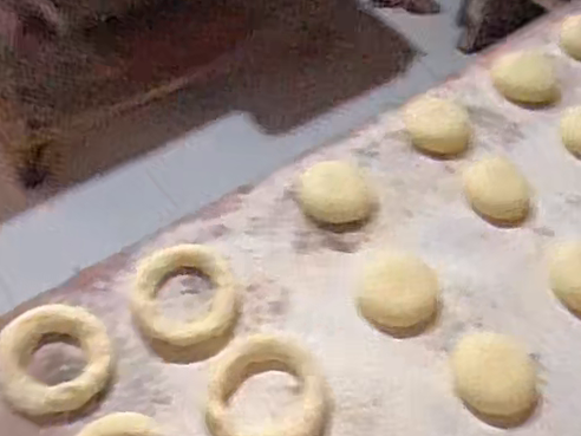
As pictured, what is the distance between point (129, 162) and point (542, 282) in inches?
52.31

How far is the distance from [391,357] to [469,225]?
109mm

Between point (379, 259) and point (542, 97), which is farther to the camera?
point (542, 97)

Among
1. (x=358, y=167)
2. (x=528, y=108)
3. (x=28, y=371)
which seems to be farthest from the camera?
(x=528, y=108)

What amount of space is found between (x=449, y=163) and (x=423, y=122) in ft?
0.125

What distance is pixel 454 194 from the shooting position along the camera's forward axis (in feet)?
1.584

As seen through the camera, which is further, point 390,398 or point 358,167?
point 358,167

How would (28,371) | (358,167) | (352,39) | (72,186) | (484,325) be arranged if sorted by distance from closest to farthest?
(28,371)
(484,325)
(358,167)
(72,186)
(352,39)

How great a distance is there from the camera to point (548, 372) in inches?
16.43

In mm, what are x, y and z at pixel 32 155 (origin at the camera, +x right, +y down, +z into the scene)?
(-560, -136, 1609)

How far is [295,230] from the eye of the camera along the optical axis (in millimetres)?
460

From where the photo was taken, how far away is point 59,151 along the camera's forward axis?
1620 millimetres

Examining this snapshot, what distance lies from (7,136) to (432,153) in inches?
50.64

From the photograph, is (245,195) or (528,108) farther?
(528,108)

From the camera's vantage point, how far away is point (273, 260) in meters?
0.446

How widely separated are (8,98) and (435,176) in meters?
1.283

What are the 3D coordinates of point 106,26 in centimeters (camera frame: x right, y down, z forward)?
(-39.3, -40.9, 159.5)

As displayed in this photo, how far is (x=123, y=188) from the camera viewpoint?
1.672m

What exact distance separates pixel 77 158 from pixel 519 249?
1.331m

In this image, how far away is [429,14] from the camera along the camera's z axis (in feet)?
7.318

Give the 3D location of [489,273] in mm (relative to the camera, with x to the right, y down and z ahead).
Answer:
(120, 34, 455)

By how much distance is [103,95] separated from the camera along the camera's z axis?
5.335 ft

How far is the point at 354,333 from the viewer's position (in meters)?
0.420
